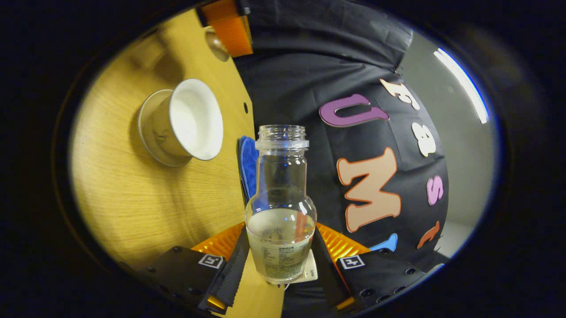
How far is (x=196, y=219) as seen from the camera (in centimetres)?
16.0

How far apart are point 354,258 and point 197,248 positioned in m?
0.113

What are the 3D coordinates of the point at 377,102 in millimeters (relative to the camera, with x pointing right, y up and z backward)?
(565, 408, -636)

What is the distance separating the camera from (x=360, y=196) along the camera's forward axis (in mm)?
525

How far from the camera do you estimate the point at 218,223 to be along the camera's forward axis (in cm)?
20.9

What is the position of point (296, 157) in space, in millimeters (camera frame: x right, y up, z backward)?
(9, 4, -98)

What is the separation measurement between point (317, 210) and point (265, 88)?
0.763m

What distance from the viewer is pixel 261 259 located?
0.101 meters

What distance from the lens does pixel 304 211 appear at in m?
0.101

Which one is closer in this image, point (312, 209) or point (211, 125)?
point (312, 209)

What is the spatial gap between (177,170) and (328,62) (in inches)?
41.94

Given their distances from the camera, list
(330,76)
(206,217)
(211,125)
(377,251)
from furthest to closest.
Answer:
1. (330,76)
2. (206,217)
3. (211,125)
4. (377,251)

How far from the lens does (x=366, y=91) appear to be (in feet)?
2.178

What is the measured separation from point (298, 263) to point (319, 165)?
51.2cm

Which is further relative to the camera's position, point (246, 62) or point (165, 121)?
point (246, 62)

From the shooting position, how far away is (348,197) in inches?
20.92

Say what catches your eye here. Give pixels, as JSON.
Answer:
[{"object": "clear water bottle", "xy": [281, 212]}]

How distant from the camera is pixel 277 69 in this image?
725mm
